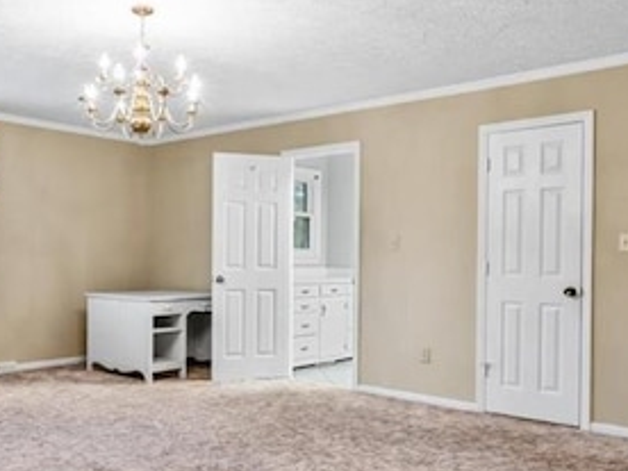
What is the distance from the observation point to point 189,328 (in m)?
7.57

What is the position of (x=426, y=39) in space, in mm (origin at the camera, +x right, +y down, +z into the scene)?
(657, -1201, 4652)

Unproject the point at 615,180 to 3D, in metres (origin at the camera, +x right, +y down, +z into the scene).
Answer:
(1.93, -0.35, 5.17)

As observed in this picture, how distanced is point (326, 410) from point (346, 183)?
4.13 meters

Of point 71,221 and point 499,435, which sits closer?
point 499,435

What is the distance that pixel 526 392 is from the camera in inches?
214

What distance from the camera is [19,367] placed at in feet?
21.3

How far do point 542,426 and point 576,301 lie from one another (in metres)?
0.89

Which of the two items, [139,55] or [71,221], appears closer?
[139,55]

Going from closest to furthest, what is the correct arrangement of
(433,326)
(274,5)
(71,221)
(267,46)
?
(274,5) < (267,46) < (433,326) < (71,221)

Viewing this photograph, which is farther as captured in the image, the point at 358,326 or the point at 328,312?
the point at 328,312

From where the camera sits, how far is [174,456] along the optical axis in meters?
3.99

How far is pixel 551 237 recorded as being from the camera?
212 inches

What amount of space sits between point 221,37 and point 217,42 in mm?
97

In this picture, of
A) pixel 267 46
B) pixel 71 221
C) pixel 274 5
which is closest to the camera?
pixel 274 5

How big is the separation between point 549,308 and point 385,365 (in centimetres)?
140

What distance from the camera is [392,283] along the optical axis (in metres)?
6.13

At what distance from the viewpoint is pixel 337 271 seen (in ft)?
28.6

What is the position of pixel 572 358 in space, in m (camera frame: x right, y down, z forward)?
(1.72, 0.85, 5.27)

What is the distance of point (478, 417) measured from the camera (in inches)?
213

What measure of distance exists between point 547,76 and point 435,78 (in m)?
0.75

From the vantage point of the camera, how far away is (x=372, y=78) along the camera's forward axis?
5585mm

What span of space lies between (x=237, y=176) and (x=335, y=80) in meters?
1.47
